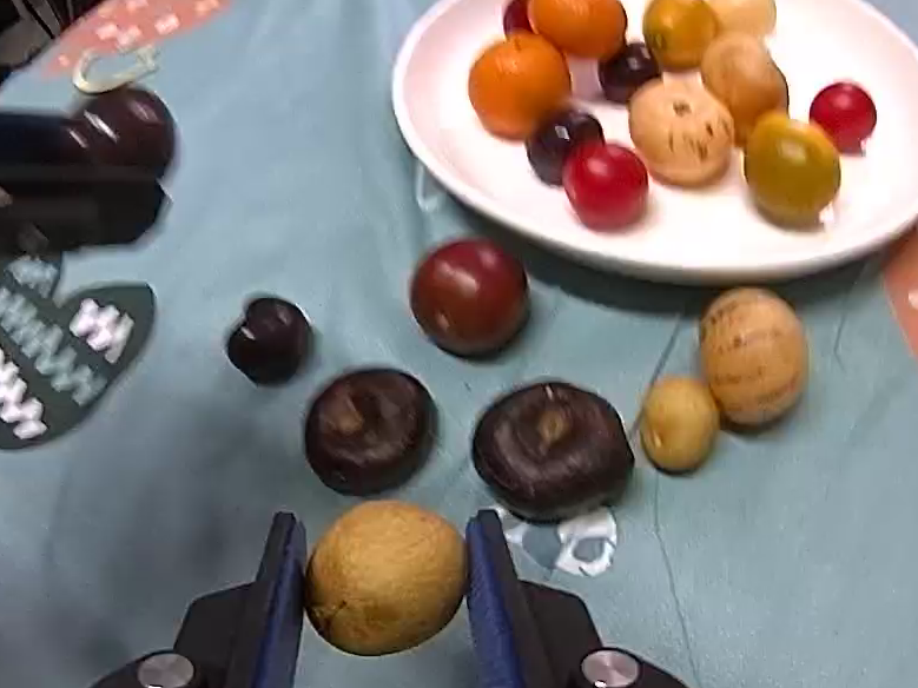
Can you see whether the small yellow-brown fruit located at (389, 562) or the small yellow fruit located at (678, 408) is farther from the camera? small yellow fruit
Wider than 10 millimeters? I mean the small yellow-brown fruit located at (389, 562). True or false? True.
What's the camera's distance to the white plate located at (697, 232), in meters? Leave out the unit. 0.257
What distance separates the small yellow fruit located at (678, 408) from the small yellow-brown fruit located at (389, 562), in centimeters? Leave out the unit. 13.1
